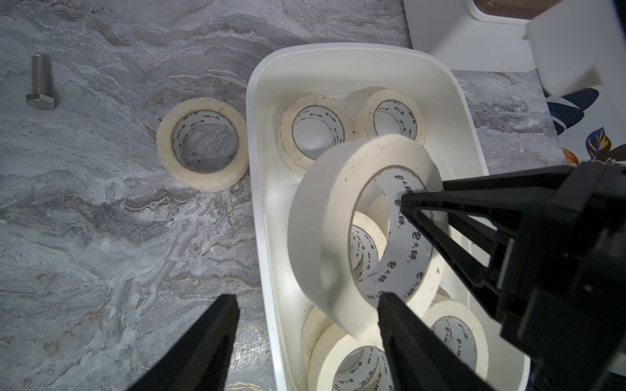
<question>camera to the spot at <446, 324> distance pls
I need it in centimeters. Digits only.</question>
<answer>28.8</answer>
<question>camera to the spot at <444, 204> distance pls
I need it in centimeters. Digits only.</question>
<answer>15.8</answer>
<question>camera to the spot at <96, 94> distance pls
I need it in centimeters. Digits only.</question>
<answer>29.2</answer>
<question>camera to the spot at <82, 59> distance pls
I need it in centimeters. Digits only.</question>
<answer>29.6</answer>
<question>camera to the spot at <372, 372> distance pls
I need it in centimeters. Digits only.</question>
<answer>29.6</answer>
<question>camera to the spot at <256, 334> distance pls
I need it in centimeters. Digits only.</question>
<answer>28.9</answer>
